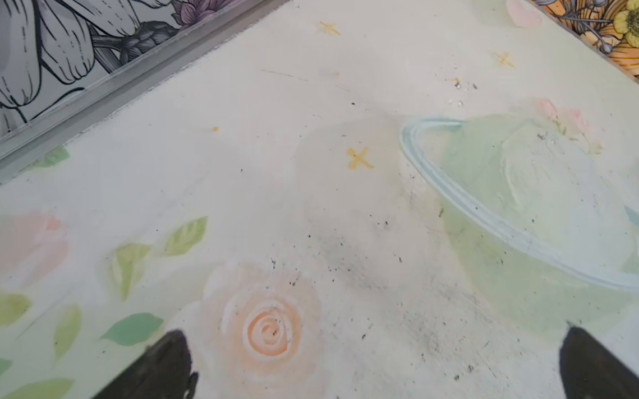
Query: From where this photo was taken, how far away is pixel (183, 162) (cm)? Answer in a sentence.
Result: The distance between the lens and pixel (183, 162) is 29.2 cm.
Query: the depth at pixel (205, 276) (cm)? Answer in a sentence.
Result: The camera depth at pixel (205, 276) is 26.6 cm.
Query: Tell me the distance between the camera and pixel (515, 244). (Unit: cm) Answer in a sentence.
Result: In this image, the depth of pixel (515, 244) is roughly 30.2 cm.
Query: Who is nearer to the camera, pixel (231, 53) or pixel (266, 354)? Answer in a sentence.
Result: Weighing pixel (231, 53) against pixel (266, 354) for camera distance, the nearer is pixel (266, 354).
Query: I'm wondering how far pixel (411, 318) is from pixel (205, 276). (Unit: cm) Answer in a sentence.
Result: A string stretched from pixel (205, 276) to pixel (411, 318) would measure 14.0 cm.
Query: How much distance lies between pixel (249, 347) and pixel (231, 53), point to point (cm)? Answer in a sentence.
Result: Measured point to point, pixel (249, 347) and pixel (231, 53) are 21.9 cm apart.
